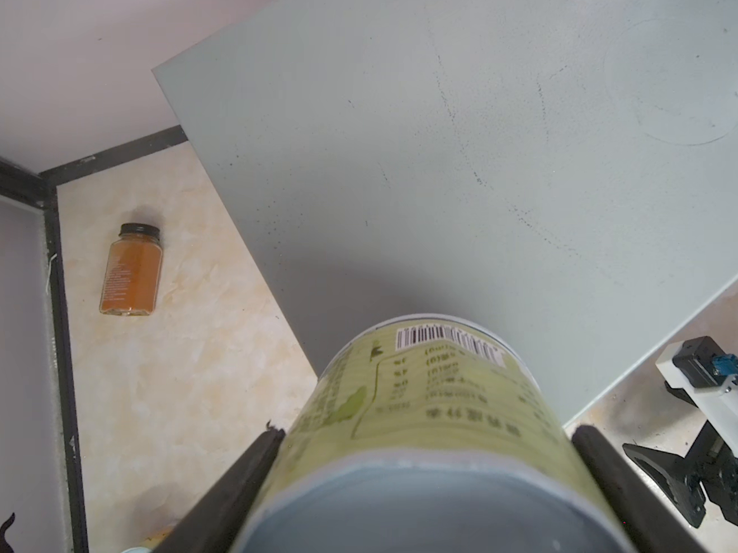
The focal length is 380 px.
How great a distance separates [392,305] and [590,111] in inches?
4.37

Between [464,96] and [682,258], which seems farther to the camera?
[464,96]

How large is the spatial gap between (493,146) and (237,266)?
45.1 cm

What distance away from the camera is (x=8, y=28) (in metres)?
0.43

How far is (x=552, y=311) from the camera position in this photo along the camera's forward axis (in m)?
0.13

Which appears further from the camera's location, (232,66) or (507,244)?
(232,66)

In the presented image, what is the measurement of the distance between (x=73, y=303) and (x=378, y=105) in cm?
56.9

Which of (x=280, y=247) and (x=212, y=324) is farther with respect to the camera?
(x=212, y=324)

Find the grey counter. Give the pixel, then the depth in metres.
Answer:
(460, 152), 0.146 metres

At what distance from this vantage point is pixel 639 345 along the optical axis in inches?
4.82

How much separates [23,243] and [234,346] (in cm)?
35.6

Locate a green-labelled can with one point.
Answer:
(431, 384)

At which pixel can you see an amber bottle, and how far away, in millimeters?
(132, 270), 512 millimeters

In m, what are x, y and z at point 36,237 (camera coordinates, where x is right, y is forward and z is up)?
(-0.485, 0.632, 0.059)

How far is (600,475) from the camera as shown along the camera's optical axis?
0.07 metres

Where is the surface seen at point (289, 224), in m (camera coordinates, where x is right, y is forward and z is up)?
(-0.030, 0.151, 0.020)

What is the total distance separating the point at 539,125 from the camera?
142mm

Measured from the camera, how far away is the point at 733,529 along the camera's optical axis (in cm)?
38.8

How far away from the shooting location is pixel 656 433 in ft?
1.36

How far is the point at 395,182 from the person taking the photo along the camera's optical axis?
14.8cm
